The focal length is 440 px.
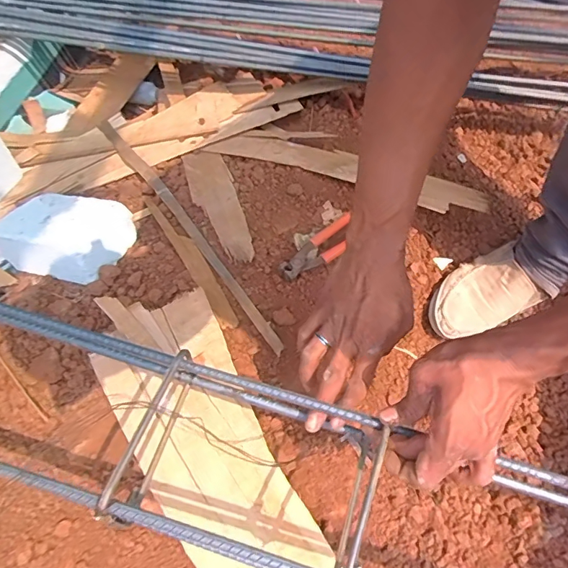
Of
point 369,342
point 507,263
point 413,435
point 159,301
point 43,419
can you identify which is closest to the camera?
point 413,435

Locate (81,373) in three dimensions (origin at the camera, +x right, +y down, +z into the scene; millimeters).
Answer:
(-252, 111, 558)

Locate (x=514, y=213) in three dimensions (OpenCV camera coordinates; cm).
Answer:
(41.4, -12.7, 79.1)

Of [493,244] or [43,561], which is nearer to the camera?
[43,561]

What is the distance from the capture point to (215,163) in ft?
2.52

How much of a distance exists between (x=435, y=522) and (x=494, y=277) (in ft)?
1.18

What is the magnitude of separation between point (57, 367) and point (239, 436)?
0.25m

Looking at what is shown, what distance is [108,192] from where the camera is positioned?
0.78m

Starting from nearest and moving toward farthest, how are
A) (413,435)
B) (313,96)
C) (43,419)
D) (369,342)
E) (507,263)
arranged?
(413,435) → (369,342) → (43,419) → (507,263) → (313,96)

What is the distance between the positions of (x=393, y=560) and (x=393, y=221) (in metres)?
0.43

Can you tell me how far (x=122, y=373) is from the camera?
1.692ft

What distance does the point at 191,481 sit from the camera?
19.56 inches

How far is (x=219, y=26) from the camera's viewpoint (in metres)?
0.81

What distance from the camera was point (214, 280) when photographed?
623 millimetres

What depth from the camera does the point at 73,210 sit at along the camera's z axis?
65.2 cm

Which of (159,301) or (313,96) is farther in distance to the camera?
(313,96)

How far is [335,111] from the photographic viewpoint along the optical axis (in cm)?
83.9

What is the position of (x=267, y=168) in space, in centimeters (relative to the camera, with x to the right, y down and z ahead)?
(-2.7, -19.6, 75.0)

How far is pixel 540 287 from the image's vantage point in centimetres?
66.6

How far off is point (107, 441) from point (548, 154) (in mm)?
884

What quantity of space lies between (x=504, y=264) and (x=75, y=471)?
2.129 feet

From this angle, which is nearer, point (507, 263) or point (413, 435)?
point (413, 435)

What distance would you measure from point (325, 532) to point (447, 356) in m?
0.32
